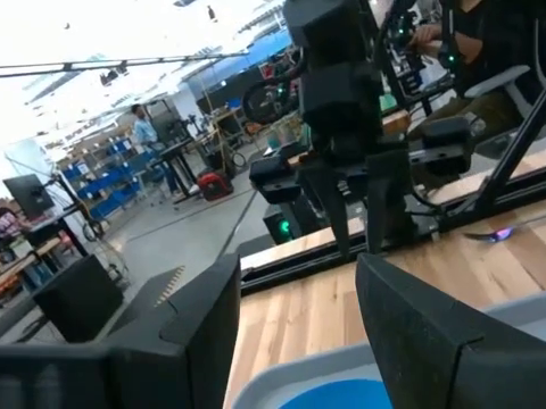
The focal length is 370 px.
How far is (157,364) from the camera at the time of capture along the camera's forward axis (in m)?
0.045

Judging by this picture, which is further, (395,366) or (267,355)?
(267,355)

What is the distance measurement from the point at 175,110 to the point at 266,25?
5.979 feet

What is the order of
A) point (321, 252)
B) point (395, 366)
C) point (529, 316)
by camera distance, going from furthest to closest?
1. point (321, 252)
2. point (529, 316)
3. point (395, 366)

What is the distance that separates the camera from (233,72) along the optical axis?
5460 mm

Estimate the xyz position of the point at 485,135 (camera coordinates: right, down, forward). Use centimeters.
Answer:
(101.8, -33.0, 176.8)

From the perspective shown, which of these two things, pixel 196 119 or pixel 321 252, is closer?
pixel 321 252

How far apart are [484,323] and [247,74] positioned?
5.757m

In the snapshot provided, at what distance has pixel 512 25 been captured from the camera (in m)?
1.629

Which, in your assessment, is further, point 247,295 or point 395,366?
point 247,295

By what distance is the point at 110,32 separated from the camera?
4964 mm

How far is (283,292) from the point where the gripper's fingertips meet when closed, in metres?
0.627

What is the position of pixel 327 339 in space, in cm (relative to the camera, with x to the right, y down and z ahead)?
(8.0, 20.0, 54.5)

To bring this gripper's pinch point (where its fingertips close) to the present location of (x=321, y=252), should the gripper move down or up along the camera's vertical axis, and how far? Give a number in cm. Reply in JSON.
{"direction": "down", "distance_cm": 8.0}

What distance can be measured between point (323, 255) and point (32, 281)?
11.828ft

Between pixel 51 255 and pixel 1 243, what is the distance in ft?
1.429

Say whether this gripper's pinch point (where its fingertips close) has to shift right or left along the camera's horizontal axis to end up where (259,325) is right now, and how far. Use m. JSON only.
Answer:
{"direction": "left", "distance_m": 0.033}

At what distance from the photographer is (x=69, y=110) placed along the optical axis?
5297 millimetres

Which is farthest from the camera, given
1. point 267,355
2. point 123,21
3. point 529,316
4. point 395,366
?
point 123,21

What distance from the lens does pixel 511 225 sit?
582mm

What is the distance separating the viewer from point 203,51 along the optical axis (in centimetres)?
536.4

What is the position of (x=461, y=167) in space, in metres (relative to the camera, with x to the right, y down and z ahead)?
(0.162, -0.032, 0.318)

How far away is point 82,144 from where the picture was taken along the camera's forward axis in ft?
17.189

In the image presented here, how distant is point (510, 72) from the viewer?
1.610 meters

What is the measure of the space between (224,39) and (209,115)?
1.109 m

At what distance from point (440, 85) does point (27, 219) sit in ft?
11.889

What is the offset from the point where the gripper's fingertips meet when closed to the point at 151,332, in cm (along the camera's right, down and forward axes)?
(-2.9, 0.1, -4.8)
